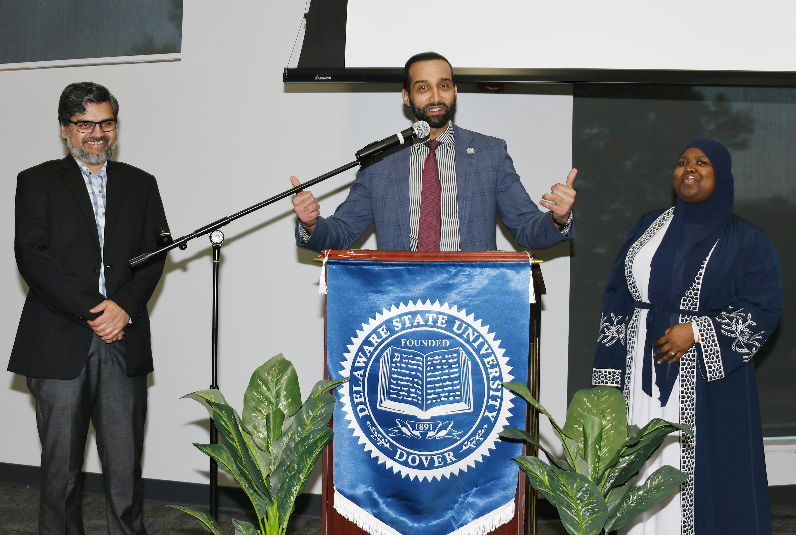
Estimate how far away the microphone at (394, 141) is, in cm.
196.8
